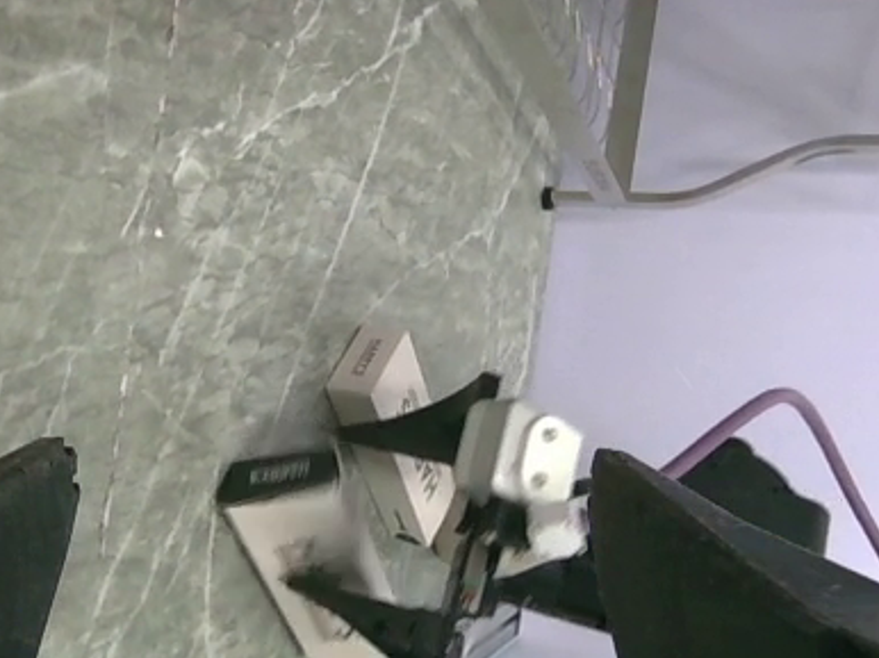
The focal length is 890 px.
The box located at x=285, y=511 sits 34 centimeters from the gripper's fingertips.
